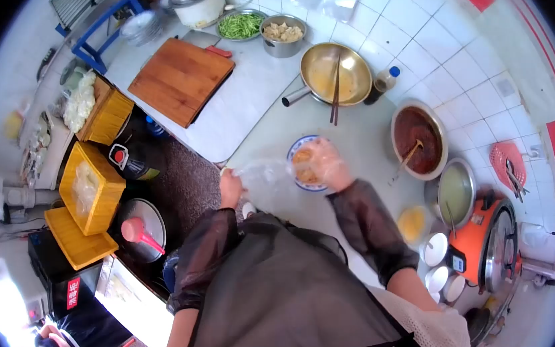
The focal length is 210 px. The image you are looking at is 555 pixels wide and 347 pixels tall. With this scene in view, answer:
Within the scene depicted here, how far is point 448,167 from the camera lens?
55.3 centimetres

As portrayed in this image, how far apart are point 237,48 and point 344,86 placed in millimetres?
422

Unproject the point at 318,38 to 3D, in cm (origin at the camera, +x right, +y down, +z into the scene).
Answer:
(14.7, -50.6, 63.7)

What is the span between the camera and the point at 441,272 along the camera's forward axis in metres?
0.569

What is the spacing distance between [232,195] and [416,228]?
0.674 meters

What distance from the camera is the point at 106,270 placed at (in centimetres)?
77.4

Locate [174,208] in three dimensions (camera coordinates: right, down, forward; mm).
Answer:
(-761, 244, 1361)

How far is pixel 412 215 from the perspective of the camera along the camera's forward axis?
0.635 meters

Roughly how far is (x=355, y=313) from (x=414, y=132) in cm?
62.4

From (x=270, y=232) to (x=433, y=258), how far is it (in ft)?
2.202

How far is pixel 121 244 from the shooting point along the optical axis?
1.043m

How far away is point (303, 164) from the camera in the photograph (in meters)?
0.602

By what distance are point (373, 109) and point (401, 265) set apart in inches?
21.85

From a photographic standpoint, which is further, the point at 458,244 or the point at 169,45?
the point at 169,45

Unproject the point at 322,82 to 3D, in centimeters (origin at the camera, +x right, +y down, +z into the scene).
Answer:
(15.3, -31.2, 64.4)

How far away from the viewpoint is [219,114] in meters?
0.653

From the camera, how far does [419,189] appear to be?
635 mm

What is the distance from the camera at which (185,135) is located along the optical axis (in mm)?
641

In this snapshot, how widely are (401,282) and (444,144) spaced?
536mm
